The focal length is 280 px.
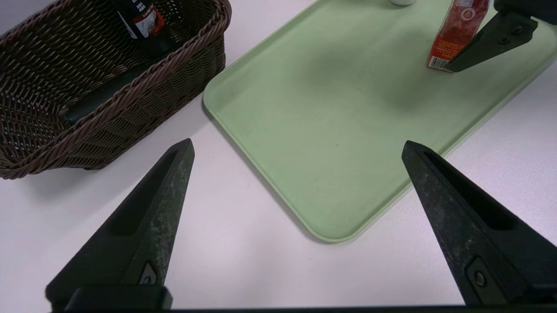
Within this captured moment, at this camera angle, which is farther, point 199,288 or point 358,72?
point 358,72

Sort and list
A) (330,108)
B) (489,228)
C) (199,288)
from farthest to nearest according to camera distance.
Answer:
(330,108) → (199,288) → (489,228)

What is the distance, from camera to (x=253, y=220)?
0.309 metres

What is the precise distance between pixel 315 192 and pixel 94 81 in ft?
1.211

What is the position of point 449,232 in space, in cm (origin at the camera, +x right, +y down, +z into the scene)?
(5.5, 2.4, 8.9)

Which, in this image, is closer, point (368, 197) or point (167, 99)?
point (368, 197)

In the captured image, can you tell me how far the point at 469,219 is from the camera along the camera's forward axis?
79mm

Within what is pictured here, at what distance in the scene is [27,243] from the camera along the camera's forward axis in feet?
1.164

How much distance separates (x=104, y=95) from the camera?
0.340 metres

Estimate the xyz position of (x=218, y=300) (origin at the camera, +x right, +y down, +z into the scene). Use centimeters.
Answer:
(-6.1, 14.5, 28.4)

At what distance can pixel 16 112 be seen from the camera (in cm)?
34.9

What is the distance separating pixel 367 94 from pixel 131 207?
1.023 ft

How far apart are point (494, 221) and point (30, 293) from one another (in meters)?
0.455

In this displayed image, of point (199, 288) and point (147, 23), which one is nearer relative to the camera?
point (199, 288)

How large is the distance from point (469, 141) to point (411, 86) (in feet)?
0.290

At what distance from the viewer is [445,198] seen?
9.0 cm

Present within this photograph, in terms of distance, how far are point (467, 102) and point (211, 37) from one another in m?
0.290

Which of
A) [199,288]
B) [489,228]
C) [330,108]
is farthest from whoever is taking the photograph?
[330,108]

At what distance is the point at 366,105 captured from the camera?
1.095ft

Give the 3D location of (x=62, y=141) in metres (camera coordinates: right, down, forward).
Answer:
(-0.211, -0.016, 0.272)

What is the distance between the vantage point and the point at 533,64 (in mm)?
313

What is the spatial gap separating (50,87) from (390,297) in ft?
1.643

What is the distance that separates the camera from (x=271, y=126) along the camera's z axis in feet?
1.142
